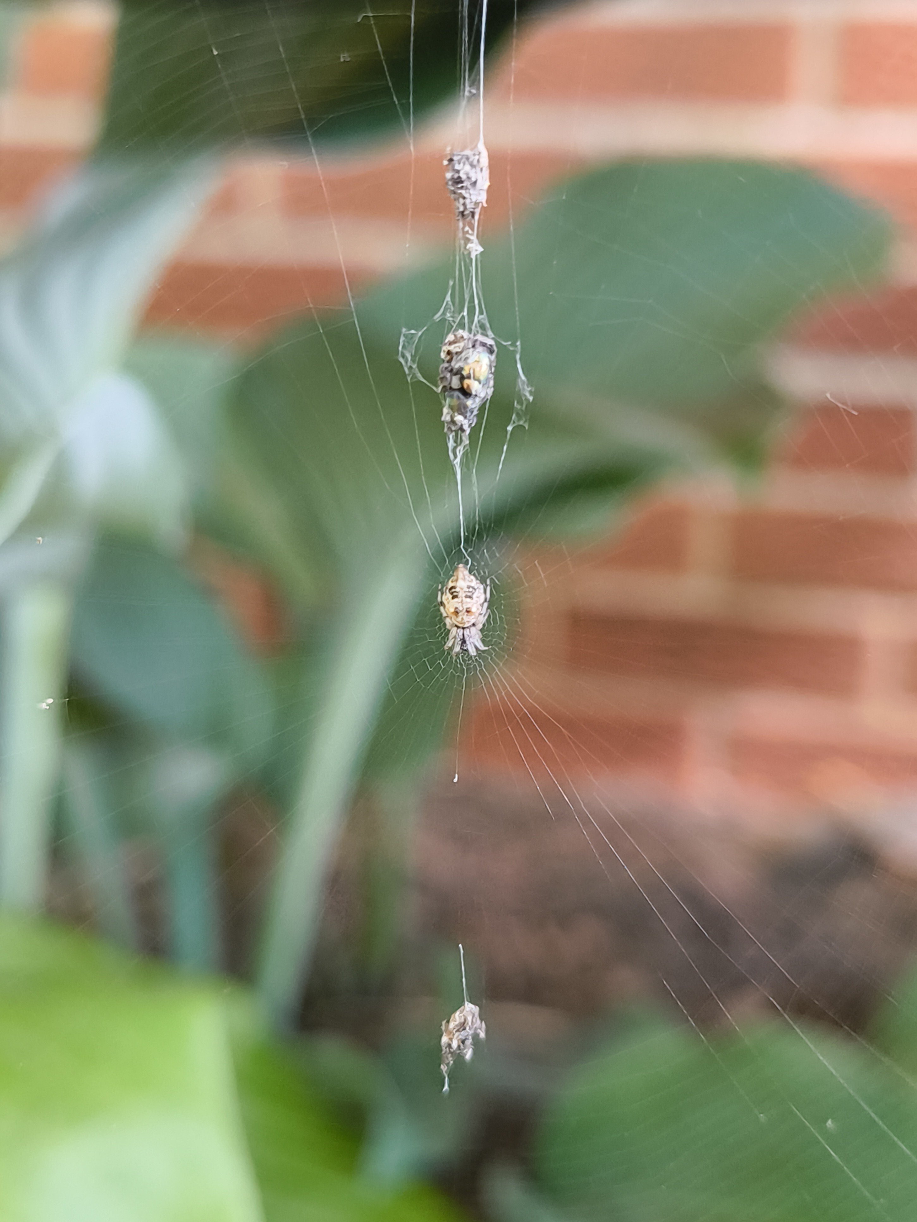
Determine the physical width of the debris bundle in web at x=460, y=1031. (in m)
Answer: 0.003
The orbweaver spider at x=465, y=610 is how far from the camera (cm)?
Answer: 10.4
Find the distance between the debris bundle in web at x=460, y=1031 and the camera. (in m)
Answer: 0.090
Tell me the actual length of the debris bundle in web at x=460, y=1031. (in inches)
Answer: 0.4
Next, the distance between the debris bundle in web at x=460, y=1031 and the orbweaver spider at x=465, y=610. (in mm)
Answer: 31
